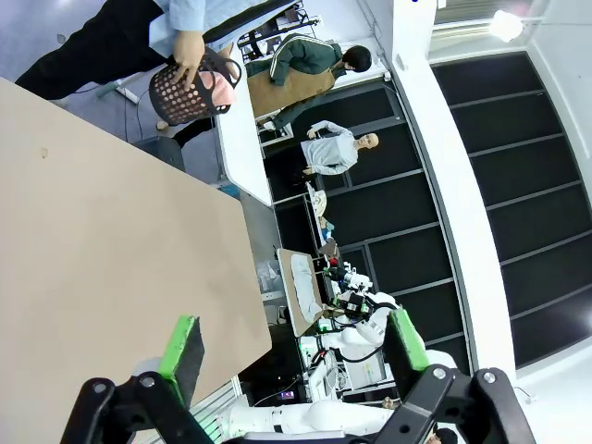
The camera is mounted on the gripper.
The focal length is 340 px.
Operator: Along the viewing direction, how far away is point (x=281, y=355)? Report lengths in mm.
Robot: 2171 millimeters.
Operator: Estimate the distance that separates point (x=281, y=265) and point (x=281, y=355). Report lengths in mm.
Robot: 623 millimeters.
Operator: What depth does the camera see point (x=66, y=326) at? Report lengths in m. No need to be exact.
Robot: 0.40 meters.
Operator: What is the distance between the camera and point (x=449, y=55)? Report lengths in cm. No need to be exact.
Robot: 430 centimeters.
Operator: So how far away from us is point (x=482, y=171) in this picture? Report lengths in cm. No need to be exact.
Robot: 426 centimeters.
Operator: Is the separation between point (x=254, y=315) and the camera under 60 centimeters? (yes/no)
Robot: No.
